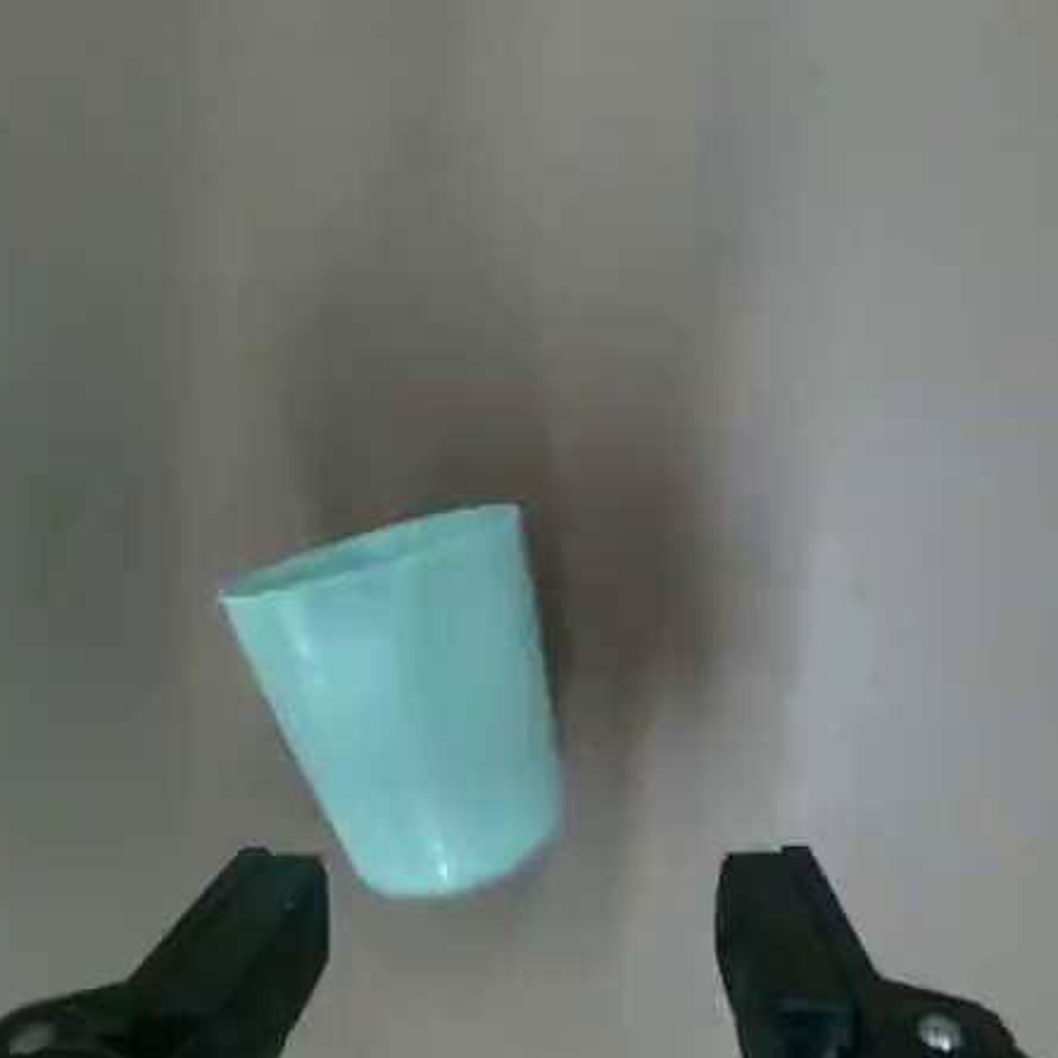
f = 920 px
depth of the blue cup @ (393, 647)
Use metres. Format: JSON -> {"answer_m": 0.20}
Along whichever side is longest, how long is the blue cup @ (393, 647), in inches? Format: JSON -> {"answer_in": 3}
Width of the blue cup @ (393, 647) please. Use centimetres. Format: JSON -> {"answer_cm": 6}
